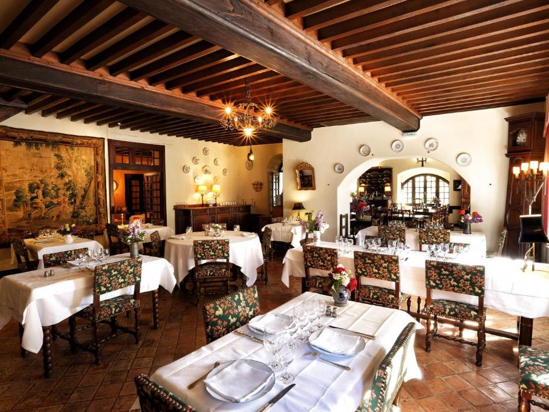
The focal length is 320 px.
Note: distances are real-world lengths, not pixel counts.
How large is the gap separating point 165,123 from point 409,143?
18.3 feet

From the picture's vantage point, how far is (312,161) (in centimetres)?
843

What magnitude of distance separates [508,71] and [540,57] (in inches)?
17.7

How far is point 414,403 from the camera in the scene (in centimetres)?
248

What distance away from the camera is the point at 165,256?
5.31 metres

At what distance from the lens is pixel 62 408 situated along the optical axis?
2.52m

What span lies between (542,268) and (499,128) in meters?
3.89

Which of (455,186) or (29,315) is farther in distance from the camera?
(455,186)

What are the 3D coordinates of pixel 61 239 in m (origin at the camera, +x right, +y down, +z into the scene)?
(-3.84, 0.60, 5.81)

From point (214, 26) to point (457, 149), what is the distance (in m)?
6.01

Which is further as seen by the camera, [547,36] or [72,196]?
[72,196]

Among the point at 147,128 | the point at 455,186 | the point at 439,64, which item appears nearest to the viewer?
the point at 439,64

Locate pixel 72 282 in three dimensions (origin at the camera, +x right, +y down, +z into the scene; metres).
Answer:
(-1.95, 0.74, 3.11)

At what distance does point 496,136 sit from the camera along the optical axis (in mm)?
6245

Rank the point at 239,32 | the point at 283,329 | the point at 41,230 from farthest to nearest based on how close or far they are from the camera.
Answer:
1. the point at 41,230
2. the point at 239,32
3. the point at 283,329

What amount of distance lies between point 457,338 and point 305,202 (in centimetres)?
572

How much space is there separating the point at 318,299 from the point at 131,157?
7560 millimetres

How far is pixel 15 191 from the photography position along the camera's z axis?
20.9ft

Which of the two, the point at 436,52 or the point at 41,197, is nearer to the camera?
the point at 436,52

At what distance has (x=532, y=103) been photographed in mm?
5853

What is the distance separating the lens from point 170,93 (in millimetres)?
4915

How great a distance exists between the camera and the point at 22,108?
564 cm

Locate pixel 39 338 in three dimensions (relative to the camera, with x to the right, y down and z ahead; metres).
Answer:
(-2.08, 1.17, 2.85)
